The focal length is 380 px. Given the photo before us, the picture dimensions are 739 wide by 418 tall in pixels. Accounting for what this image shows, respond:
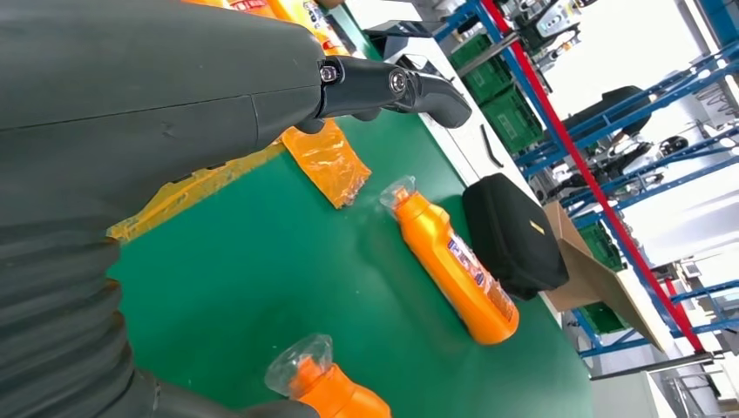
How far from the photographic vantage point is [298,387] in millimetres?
271
